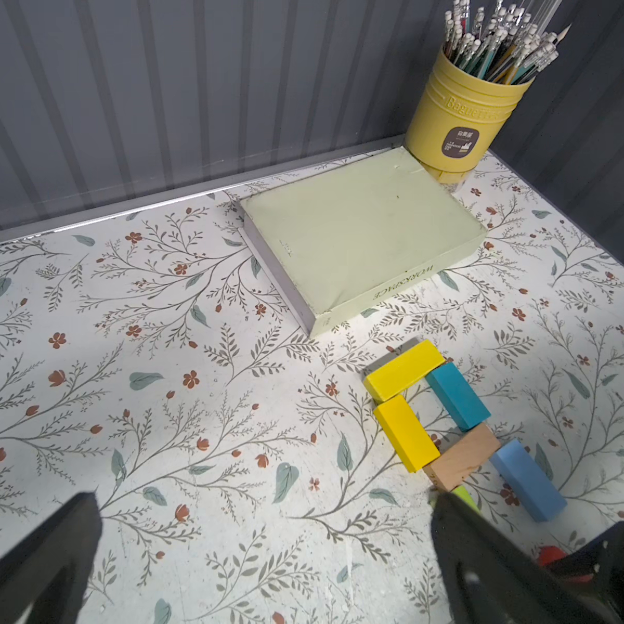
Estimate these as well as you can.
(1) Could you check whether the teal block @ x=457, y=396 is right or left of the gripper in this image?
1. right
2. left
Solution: 1
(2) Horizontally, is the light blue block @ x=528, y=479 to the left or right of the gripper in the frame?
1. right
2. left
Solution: 1
